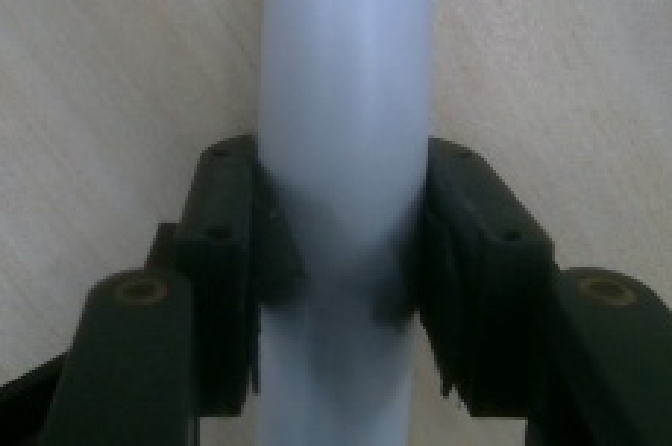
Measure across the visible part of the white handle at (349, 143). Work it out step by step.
Physical span ~ 2.2 cm
Endpoints: (258, 141), (425, 146)
Span in the image = sqrt((425 - 258)**2 + (146 - 141)**2) = 167 px
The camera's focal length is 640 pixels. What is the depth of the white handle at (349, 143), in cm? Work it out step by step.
Depth = focal length * physical span / span in the image = 640 * 2.2 / 167 = 8.4 cm
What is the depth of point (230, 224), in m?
0.074
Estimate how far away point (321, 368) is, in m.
0.087
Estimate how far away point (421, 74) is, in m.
0.083
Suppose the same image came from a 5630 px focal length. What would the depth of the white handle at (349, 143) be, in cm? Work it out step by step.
Depth = focal length * physical span / span in the image = 5630 * 2.2 / 167 = 74.2 cm
